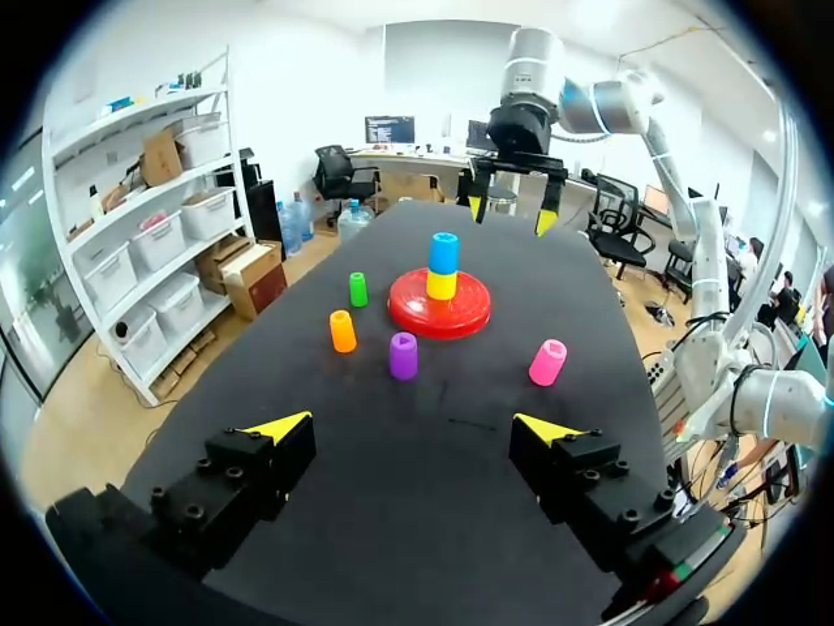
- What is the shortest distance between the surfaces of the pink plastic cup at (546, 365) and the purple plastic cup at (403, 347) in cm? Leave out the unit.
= 15
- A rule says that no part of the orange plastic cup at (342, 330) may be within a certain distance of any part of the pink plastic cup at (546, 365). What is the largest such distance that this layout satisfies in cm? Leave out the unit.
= 24
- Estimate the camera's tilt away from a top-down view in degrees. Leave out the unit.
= 52
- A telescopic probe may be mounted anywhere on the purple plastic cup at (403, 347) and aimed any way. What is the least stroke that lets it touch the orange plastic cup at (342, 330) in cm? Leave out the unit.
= 7
